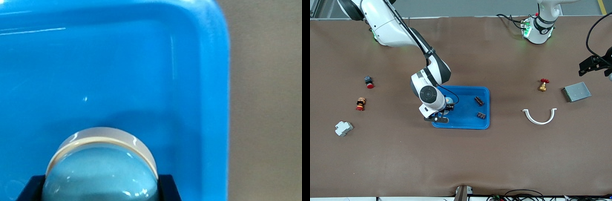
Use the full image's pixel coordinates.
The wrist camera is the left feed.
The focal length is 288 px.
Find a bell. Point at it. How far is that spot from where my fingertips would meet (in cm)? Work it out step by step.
Where the fingertips would meet: at (101, 187), depth ≈ 16.4 cm
Bell: at (100, 200), depth ≈ 11.8 cm
Forward = object depth − fingertip depth = 11.8 − 16.4 = -4.6 cm
Right of the fingertips ≈ 0.3 cm
Down from the fingertips ≈ -1.1 cm
Distance = √(forward² + right² + down²) = √((-4.6)² + 0.3² + (-1.1)²) = 4.7 cm
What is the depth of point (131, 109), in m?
0.180
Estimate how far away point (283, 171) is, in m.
0.192
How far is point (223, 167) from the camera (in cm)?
15.7
